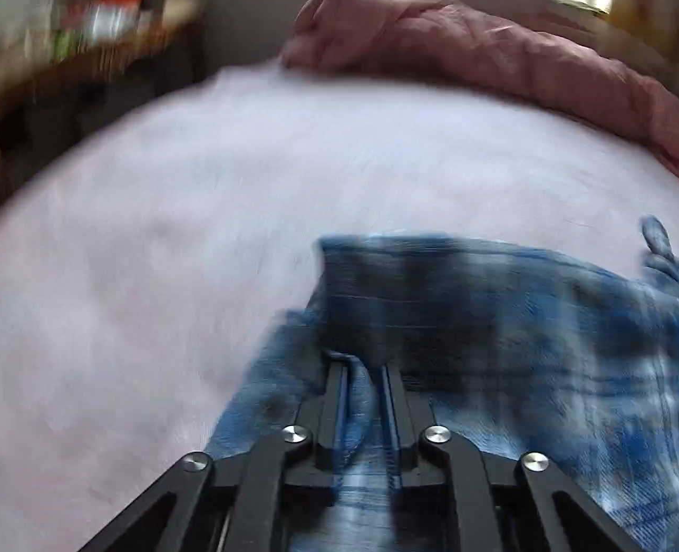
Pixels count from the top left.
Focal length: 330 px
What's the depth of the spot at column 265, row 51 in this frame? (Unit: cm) 89.5 cm.
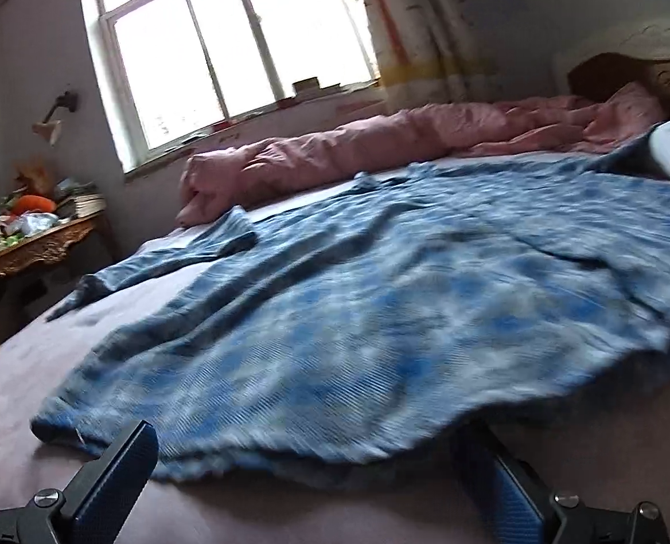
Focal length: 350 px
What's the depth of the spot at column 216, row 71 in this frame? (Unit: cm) 143.5 cm.
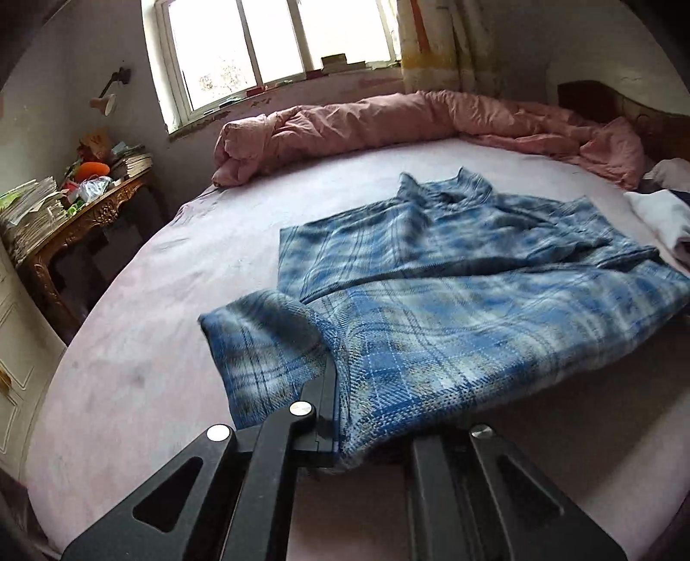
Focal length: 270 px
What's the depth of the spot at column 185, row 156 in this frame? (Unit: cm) 104.9 cm.
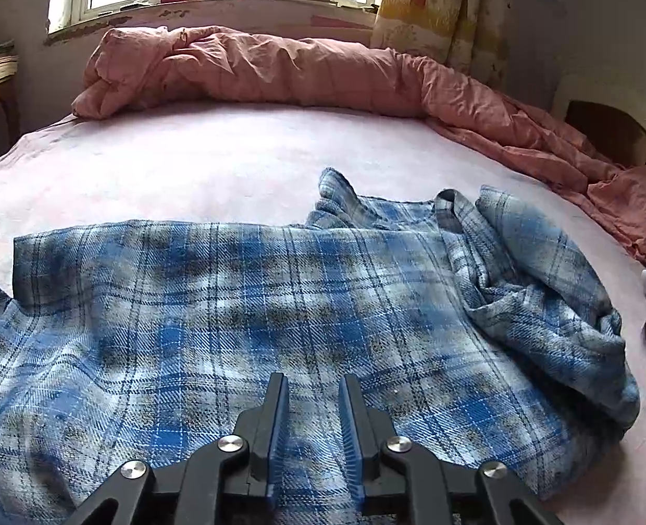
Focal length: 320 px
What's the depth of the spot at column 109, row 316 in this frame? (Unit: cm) 12.7 cm.
